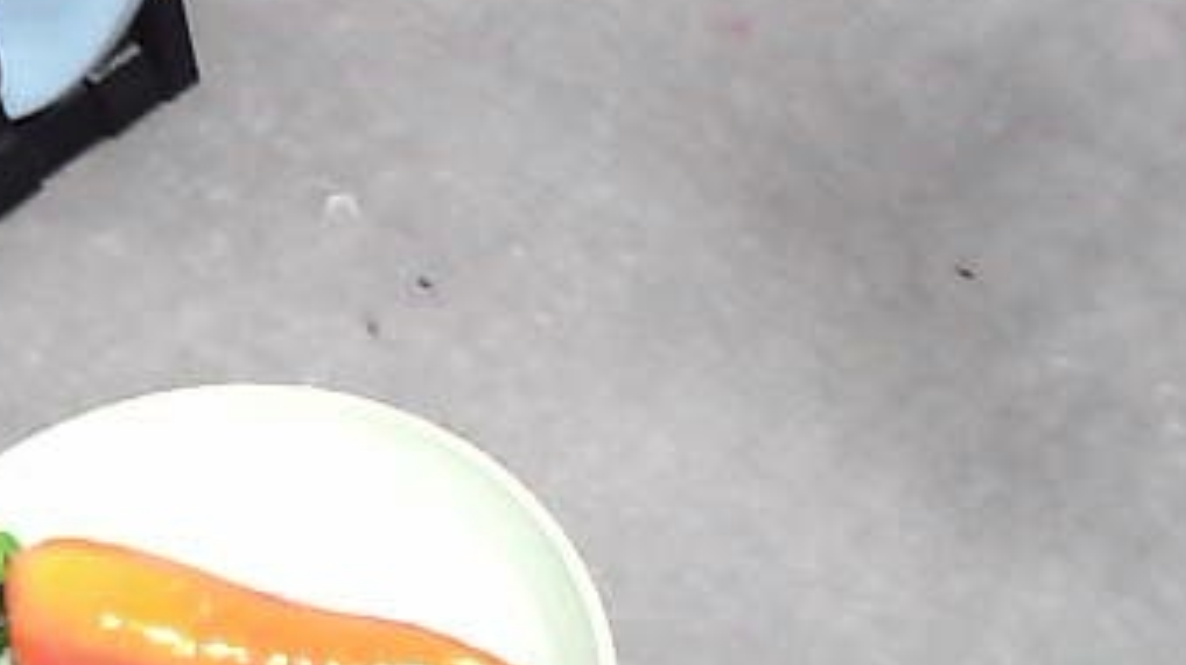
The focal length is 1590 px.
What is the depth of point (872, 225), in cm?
50.1
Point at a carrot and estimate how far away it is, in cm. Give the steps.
Location: (110, 617)
Endpoints: (5, 610), (475, 649)
Size in pixels = √((475 − 5)² + (649 − 610)²) = 472 px
Real size ≈ 11.9 cm
Distance from the camera = focal length × real size / size in pixels = 1590 × 11.9 / 472 = 40.1 cm
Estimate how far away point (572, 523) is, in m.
0.445
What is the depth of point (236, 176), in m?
0.533
